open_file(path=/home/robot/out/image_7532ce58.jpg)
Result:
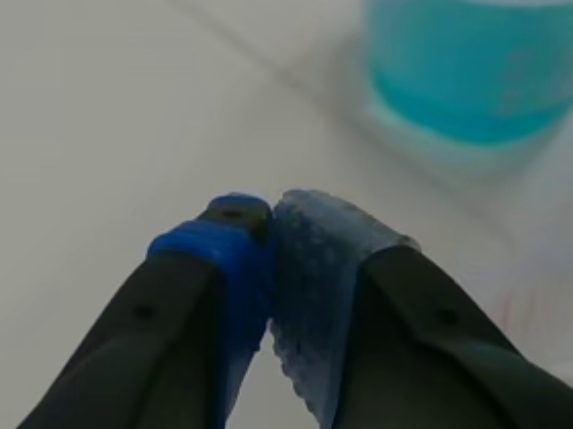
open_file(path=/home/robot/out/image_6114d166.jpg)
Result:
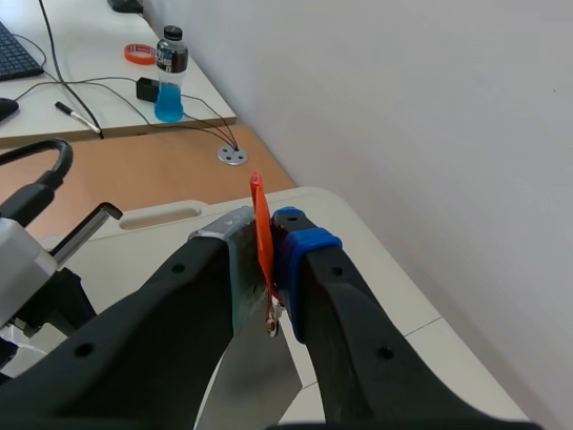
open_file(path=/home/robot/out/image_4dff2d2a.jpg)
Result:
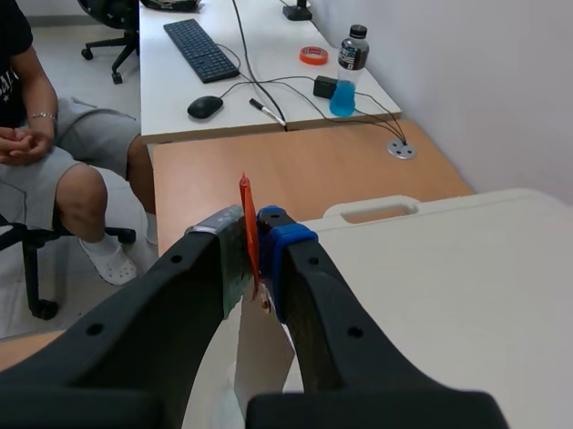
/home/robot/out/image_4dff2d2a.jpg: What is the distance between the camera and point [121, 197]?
167.2 cm
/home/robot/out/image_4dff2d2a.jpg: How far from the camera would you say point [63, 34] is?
246.1 cm
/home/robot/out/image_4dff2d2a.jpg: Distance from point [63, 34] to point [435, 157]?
273.7 cm
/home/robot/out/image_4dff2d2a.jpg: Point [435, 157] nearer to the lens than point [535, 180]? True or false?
False
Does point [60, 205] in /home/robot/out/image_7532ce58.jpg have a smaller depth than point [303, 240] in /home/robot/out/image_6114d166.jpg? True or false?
False
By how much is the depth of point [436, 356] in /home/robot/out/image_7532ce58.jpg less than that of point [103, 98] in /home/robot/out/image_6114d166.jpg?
92.5 cm
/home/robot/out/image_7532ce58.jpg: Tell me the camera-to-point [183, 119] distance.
29.7 cm
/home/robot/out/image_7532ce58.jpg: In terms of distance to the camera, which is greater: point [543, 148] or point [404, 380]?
Point [543, 148]
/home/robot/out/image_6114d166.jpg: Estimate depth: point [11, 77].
97.6 cm
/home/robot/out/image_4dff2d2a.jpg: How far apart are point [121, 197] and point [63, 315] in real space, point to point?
58.1 cm
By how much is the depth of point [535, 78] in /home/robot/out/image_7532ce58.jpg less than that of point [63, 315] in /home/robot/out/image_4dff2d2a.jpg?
105.7 cm
